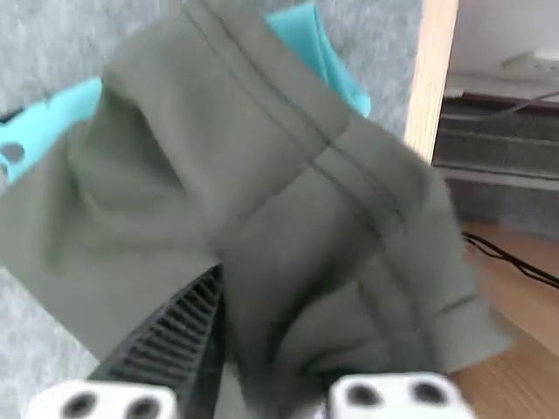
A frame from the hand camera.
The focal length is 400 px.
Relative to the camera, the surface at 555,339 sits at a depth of 30.4 cm.
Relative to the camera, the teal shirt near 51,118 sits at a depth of 17.0 cm.
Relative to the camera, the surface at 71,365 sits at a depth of 21.7 cm.
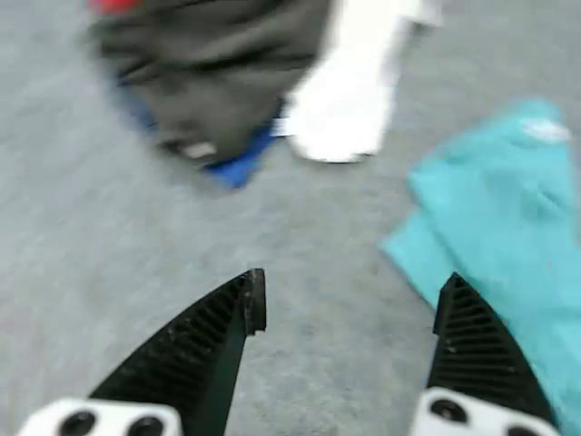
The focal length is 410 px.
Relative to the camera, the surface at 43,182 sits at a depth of 30.1 cm.
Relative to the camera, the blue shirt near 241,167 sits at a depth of 30.0 cm.
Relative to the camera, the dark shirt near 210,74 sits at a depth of 30.3 cm.
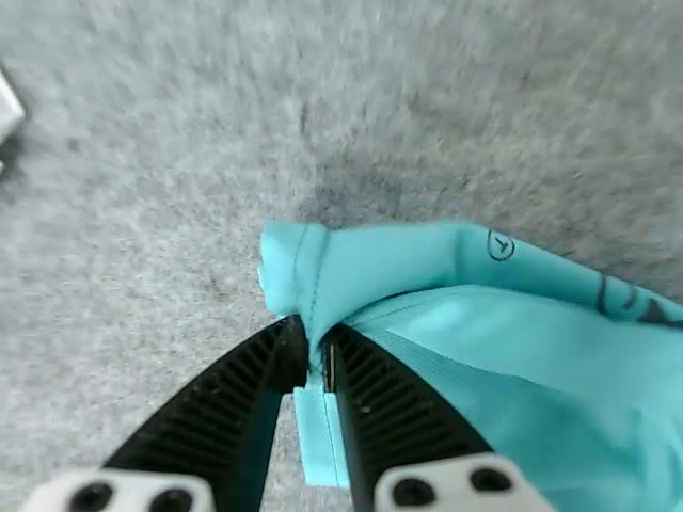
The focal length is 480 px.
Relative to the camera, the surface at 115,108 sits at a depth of 16.4 cm.
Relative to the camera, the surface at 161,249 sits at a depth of 18.0 cm.
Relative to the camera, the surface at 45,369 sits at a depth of 19.7 cm.
